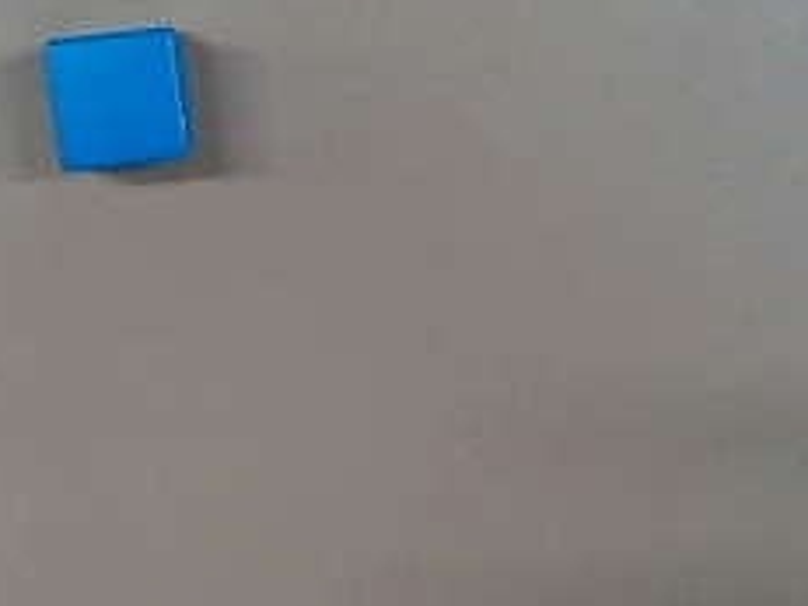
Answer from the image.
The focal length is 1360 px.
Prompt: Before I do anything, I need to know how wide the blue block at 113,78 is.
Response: 5.0 centimetres.

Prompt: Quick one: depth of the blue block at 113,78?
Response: 51.5 centimetres.

